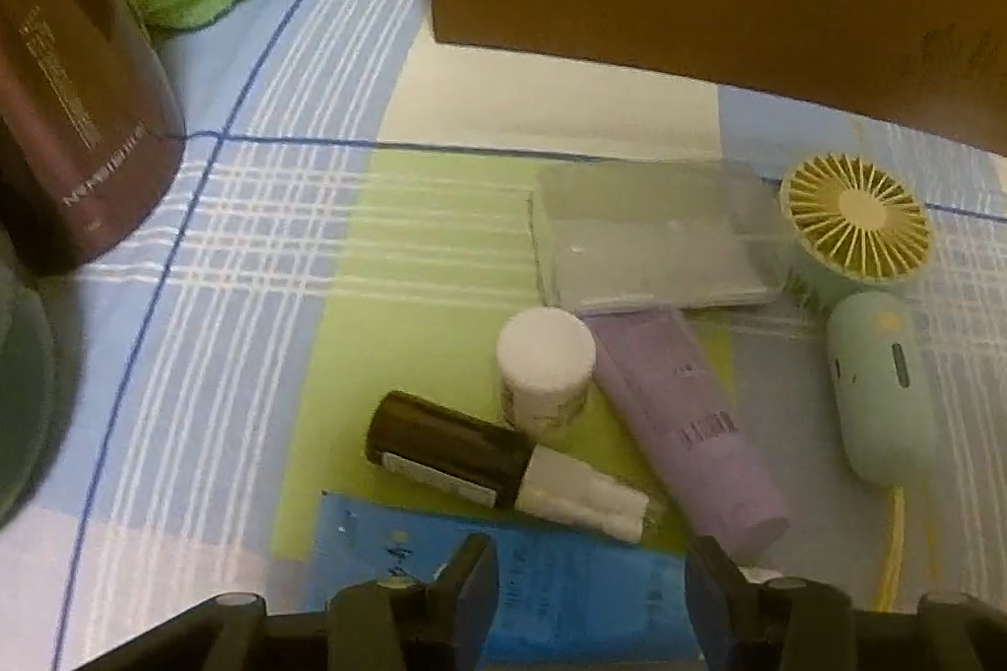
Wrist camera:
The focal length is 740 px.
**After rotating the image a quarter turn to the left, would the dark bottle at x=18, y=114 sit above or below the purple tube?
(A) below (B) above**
A

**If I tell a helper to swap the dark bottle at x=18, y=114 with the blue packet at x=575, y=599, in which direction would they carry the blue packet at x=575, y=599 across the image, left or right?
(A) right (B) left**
B

